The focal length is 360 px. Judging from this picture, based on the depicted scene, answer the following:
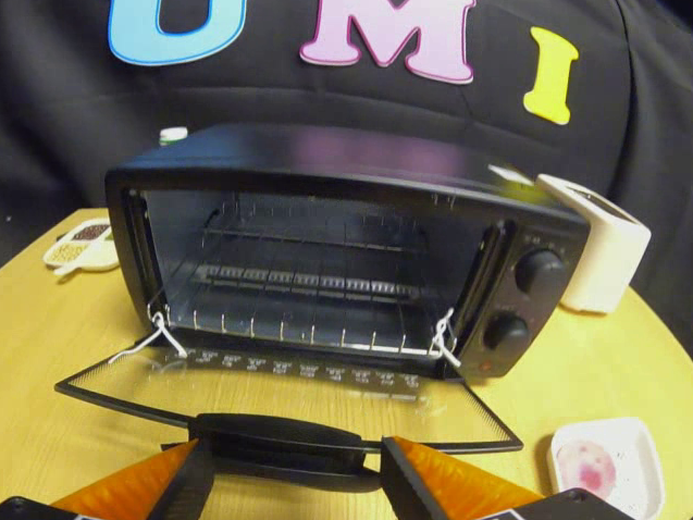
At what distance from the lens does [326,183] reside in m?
0.20

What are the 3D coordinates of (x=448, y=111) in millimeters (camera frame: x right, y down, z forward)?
(230, -374, 696)

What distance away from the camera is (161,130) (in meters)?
0.62

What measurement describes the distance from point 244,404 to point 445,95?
2.458 feet

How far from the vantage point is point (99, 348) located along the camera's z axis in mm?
298

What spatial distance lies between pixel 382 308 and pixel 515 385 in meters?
0.17

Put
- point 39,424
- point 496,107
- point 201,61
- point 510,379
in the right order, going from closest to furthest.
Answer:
point 39,424 → point 510,379 → point 201,61 → point 496,107

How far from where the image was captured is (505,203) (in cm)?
20.8

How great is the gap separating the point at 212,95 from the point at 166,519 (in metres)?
0.74

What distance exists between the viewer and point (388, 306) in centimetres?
35.1

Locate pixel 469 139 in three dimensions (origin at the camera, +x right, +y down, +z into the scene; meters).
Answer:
(0.283, -0.316, 0.736)

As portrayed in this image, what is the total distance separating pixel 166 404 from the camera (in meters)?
0.25

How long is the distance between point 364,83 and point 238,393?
67.2 cm

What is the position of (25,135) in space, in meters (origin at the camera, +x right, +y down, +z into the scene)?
(-0.669, -0.351, 0.488)

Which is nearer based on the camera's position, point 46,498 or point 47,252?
point 46,498

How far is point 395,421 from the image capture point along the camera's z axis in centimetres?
27.0

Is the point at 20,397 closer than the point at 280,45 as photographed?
Yes

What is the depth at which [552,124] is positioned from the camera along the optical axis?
2.401 ft

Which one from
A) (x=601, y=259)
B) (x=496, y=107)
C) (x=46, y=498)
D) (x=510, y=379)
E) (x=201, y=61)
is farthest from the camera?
(x=496, y=107)

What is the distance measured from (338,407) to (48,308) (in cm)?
39.3

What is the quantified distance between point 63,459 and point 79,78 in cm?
78.5

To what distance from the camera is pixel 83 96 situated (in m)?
0.52
